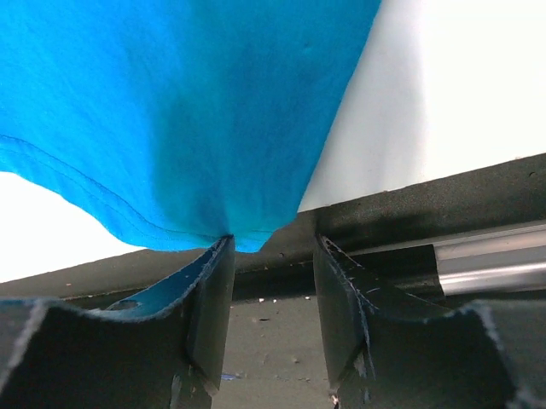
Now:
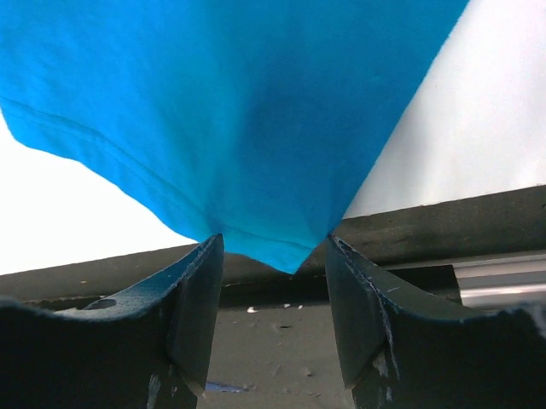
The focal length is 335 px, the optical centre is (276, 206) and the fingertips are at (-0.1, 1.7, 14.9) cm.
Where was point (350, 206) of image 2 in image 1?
[308, 197]
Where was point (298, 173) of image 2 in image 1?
[244, 167]
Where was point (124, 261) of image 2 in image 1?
[101, 264]
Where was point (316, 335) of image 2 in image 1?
[296, 326]
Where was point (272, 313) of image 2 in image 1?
[248, 307]
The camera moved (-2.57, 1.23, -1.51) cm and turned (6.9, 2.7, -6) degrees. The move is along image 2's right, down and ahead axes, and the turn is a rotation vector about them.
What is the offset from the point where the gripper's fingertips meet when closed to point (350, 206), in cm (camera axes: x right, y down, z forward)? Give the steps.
Match in image 1: (308, 197)
Lens distortion: small
Corrected for the turn = (308, 197) rotated by (-6.9, -2.7, 6) degrees = (291, 240)
Parallax in x = 291 - 350 = -59 px
Pixels from centre = 291 - 276 = 15 px
Depth = (focal length * move right - pixels from centre * move ahead) / parallax = (335 * (-2.57) - 15 * (-1.51)) / (-59) = (-860.95 - (-22.65)) / (-59) = -838.3 / (-59) = 14.2 cm
Right of the camera = (x - centre x) * depth / focal length = (350 - 276) * 14.2 / 335 = 3.1 cm
Down from the camera = (y - centre y) * depth / focal length = (206 - 206) * 14.2 / 335 = 0.0 cm
Offset = (right, down, depth) - fingertips = (3.1, 0.0, 14.2) - (-0.1, 1.7, 14.9) = (3.2, -1.7, -0.7) cm
Between the fingers? maybe
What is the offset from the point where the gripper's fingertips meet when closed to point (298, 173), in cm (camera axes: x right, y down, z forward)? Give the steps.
Match in image 1: (244, 167)
Lens distortion: small
Corrected for the turn = (244, 167) rotated by (-6.9, -2.7, 6) degrees = (230, 203)
Parallax in x = 230 - 298 = -68 px
Pixels from centre = 230 - 276 = -46 px
Depth = (focal length * move right - pixels from centre * move ahead) / parallax = (335 * (-2.57) - (-46) * (-1.51)) / (-68) = (-860.95 - 69.46) / (-68) = -930.41 / (-68) = 13.7 cm
Right of the camera = (x - centre x) * depth / focal length = (298 - 276) * 13.7 / 335 = 0.9 cm
Down from the camera = (y - centre y) * depth / focal length = (173 - 206) * 13.7 / 335 = -1.3 cm
Offset = (right, down, depth) - fingertips = (0.9, -1.3, 13.7) - (-0.1, 1.7, 14.9) = (1.0, -3.0, -1.2) cm
Between the fingers? no
